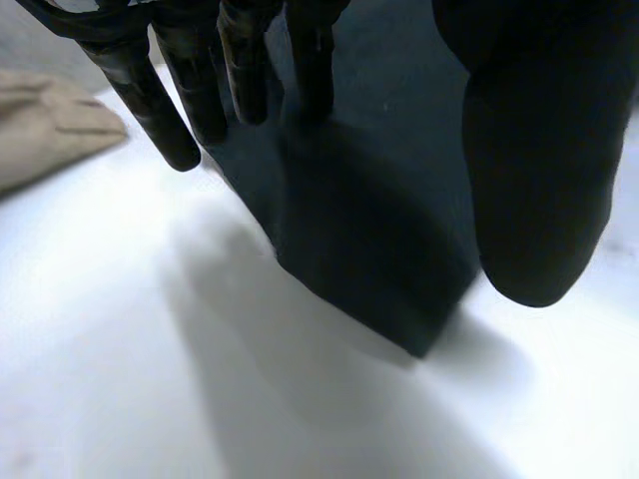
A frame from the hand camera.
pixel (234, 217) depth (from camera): 24.1 centimetres
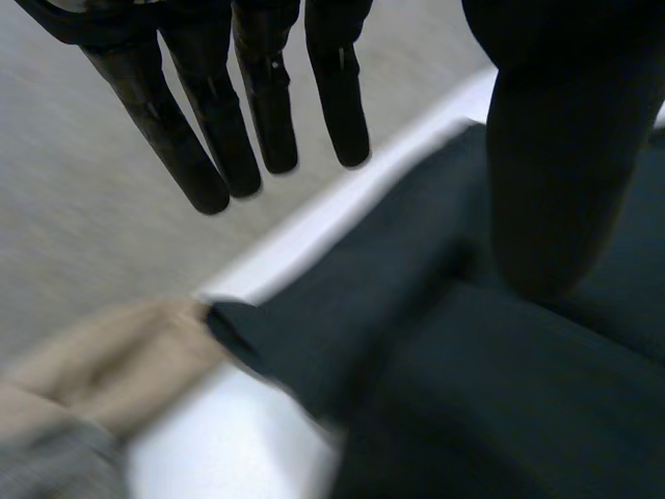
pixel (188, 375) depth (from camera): 42.2 centimetres
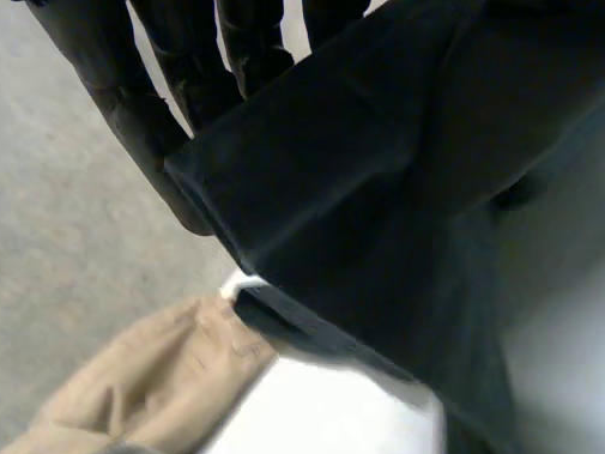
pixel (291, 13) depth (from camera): 75.2 centimetres
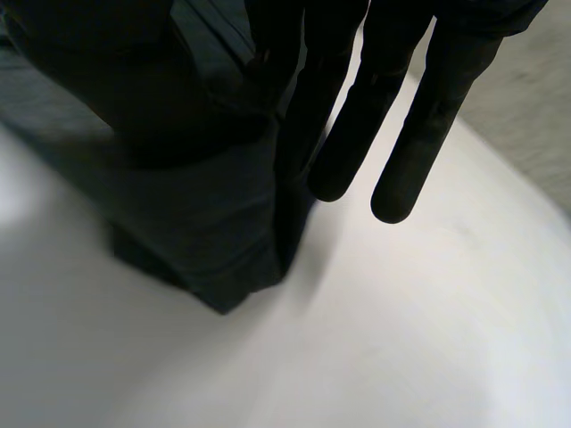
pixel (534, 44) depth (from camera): 53.2 centimetres
